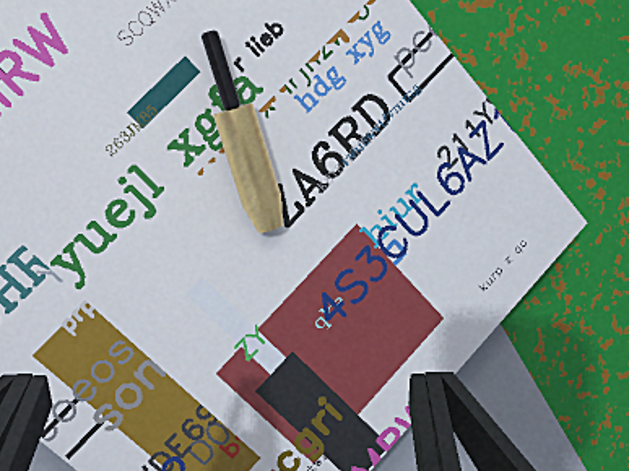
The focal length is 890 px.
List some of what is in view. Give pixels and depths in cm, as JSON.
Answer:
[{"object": "book", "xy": [86, 161], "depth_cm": 20.2}, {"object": "plug", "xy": [244, 145], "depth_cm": 20.4}]

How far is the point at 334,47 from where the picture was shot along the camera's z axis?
219 millimetres

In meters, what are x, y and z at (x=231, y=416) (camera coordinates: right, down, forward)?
(-0.020, 0.044, 0.219)

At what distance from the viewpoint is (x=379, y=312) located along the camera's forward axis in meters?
0.23

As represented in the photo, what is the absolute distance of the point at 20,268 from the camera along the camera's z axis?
0.20 metres

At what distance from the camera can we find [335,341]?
22.6cm

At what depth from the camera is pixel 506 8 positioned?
0.26m

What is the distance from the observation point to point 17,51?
19.5 centimetres

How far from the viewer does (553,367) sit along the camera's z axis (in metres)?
0.28

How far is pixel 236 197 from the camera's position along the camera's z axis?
214mm
